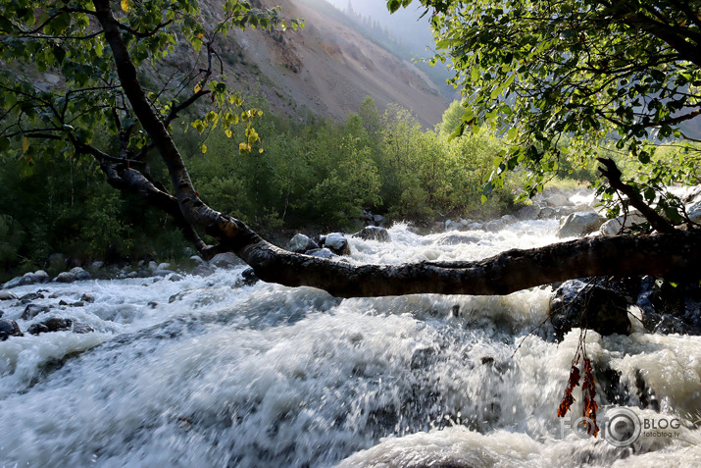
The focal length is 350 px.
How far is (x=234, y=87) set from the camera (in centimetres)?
4031

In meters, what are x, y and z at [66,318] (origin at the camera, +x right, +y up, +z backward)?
(-4.90, -1.45, -6.08)

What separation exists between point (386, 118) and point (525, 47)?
2405 cm

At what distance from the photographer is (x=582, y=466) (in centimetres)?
261

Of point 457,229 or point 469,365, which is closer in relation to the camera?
point 469,365

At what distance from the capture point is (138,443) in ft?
10.2

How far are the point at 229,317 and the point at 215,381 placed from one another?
87.7 inches

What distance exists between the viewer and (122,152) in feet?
7.52

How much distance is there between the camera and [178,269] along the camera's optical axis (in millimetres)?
11258

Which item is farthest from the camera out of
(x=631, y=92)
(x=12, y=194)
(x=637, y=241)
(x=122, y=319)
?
(x=12, y=194)

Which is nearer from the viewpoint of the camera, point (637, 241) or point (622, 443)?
point (637, 241)

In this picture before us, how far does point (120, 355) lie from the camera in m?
4.65

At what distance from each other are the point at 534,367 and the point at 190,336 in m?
4.56

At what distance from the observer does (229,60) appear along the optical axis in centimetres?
4669

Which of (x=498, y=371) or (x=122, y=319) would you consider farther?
(x=122, y=319)

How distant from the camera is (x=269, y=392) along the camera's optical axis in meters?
3.66

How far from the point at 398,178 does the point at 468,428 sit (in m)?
18.3

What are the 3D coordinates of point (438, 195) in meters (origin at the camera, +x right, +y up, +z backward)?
(5.08, 2.20, -20.33)

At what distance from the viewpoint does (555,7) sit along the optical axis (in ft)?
8.50

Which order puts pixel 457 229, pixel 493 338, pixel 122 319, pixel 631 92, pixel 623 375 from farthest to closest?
pixel 457 229 → pixel 122 319 → pixel 493 338 → pixel 623 375 → pixel 631 92

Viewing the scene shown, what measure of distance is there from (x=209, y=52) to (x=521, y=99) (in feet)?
7.17

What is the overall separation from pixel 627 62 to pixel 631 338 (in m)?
3.38

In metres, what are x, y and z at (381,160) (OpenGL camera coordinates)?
(1.96, 4.58, -22.00)
